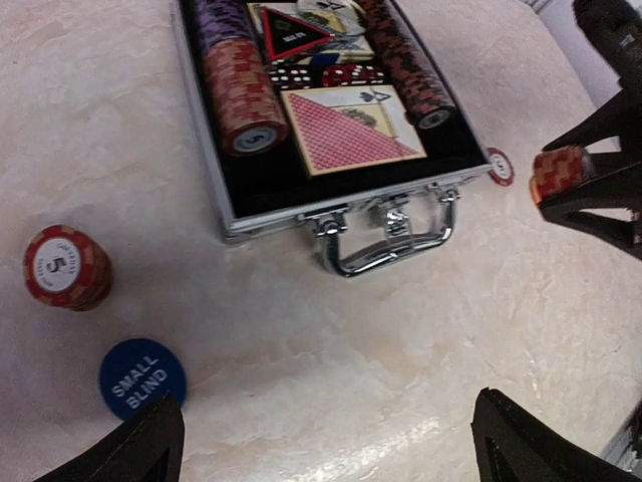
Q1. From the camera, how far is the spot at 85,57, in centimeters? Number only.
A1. 20.2

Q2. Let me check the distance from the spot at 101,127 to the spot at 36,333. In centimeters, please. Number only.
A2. 13.5

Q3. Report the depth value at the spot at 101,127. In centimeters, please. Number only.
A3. 19.4

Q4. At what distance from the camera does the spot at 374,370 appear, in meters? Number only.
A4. 0.208

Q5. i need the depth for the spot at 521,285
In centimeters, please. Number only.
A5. 27.0

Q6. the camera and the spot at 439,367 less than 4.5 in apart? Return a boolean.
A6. false

